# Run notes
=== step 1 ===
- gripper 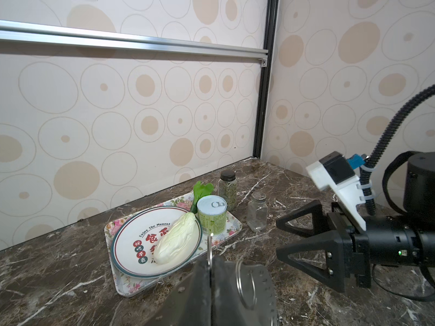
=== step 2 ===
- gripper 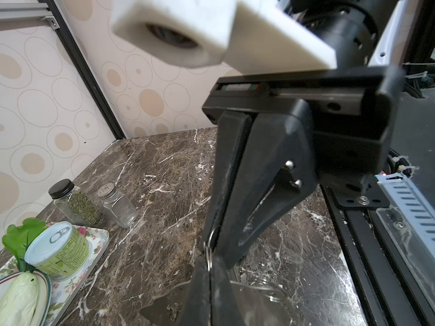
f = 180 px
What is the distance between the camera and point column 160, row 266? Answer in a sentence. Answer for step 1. The range from the camera to point column 160, row 266 is 35.2 cm.
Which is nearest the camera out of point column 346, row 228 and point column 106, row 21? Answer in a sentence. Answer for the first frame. Of point column 346, row 228 and point column 106, row 21, nearest the camera position is point column 346, row 228.
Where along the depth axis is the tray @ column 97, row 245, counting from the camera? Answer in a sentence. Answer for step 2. The tray @ column 97, row 245 lies at roughly 35.4 cm from the camera.
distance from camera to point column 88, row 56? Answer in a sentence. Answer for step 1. From where the picture was taken, point column 88, row 56 is about 43.0 cm away.
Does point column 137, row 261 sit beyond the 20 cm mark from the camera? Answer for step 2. Yes.
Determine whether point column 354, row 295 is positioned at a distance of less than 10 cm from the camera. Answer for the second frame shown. No.
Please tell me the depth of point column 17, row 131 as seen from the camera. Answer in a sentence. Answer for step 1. The distance from the camera to point column 17, row 131 is 38.5 cm.
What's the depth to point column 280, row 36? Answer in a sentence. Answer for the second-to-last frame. Relative to the camera, point column 280, row 36 sits at a depth of 76.6 cm.
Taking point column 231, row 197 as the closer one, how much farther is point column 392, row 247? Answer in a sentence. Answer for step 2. Subtracting the depth of point column 231, row 197 from that of point column 392, row 247 gives 16.0 cm.
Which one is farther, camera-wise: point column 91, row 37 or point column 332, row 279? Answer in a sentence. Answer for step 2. Checking point column 91, row 37 against point column 332, row 279, the farther from the camera turns out to be point column 91, row 37.
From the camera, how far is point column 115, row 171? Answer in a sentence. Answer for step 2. The estimated depth of point column 115, row 171 from the camera is 56.0 cm.
